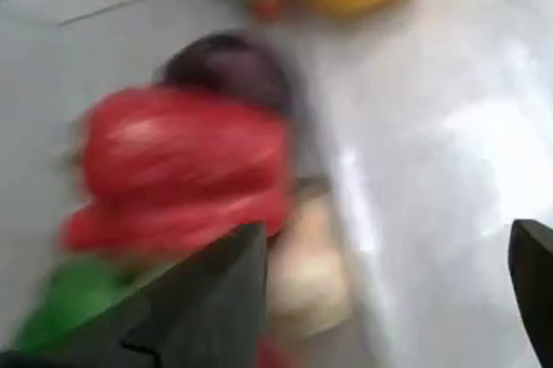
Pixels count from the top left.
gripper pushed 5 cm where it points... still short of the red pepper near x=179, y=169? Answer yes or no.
Yes.

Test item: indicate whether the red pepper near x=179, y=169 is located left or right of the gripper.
The answer is left.

